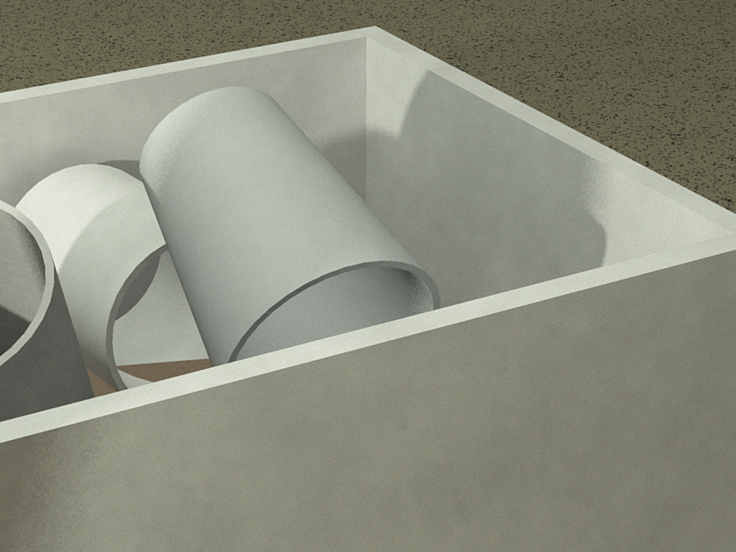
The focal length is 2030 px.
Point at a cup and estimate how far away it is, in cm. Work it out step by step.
Location: (270, 231)
Edges: (171, 257), (352, 189)
Size in the image = √((352 − 171)² + (257 − 189)²) = 193 px
Real size ≈ 7.4 cm
Depth = focal length × real size / size in the image = 2030 × 7.4 / 193 = 77.8 cm
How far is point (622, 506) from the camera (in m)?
0.775
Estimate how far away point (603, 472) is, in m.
0.762
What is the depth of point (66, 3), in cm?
177.3
